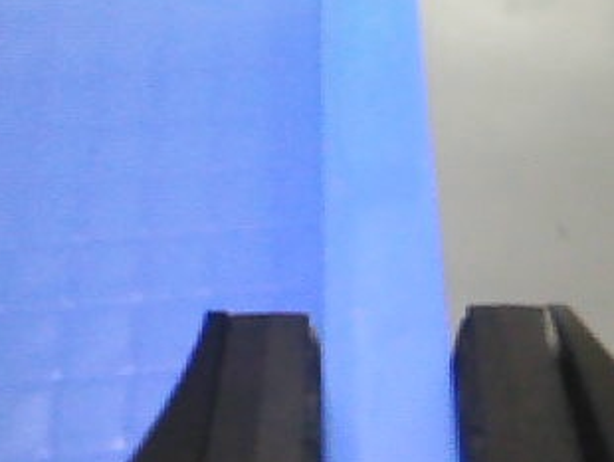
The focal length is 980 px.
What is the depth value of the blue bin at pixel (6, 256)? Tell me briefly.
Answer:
Its depth is about 12 inches.
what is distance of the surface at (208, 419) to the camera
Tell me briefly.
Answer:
I'd estimate 4 inches.
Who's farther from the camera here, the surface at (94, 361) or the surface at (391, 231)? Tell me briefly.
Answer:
It would be the surface at (94, 361).
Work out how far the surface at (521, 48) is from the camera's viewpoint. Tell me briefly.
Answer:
Approximately 58 inches.
